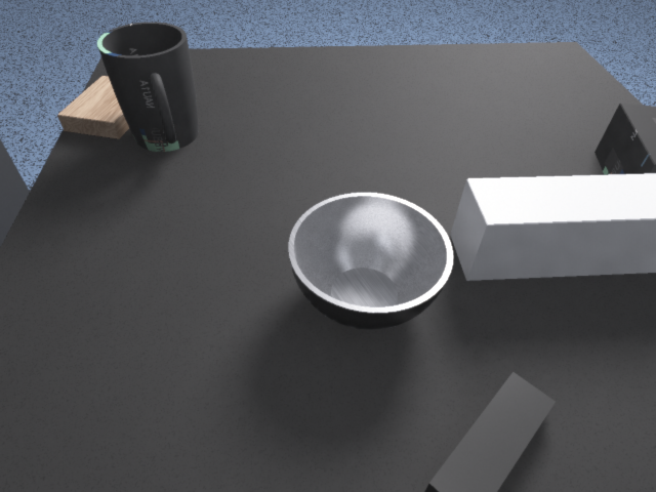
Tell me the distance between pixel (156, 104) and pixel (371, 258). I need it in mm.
Around 257 mm
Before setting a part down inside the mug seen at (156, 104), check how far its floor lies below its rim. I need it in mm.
Around 102 mm
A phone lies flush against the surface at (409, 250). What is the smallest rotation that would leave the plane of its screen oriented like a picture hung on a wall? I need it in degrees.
Around 32°
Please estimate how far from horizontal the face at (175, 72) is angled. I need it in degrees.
Around 89°
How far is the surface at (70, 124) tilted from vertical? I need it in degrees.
Around 0°
